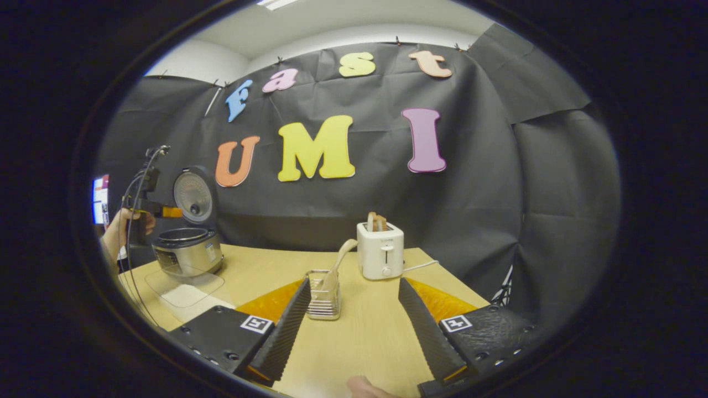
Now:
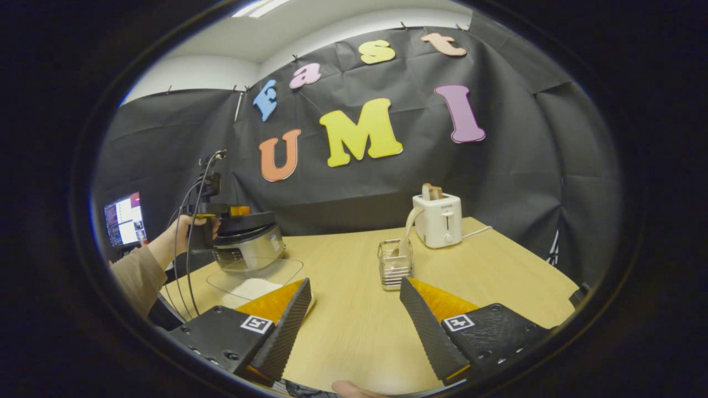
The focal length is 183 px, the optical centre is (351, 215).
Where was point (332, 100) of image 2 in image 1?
[296, 110]
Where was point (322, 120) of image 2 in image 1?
[281, 131]
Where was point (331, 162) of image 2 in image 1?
[281, 176]
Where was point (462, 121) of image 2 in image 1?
[423, 149]
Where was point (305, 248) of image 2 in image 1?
[244, 261]
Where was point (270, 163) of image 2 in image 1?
[224, 167]
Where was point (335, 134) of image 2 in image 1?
[290, 147]
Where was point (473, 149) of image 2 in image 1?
[430, 179]
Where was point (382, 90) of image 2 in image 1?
[348, 106]
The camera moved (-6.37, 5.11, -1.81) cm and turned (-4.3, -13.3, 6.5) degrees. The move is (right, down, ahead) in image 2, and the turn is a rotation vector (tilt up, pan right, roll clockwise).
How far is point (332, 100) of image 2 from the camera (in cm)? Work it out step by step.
Match in image 1: (296, 110)
Lens distortion: too large to triangulate
Estimated depth ~ 74.6 cm
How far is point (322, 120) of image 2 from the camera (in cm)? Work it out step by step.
Match in image 1: (281, 131)
Lens distortion: too large to triangulate
Estimated depth ~ 78.2 cm
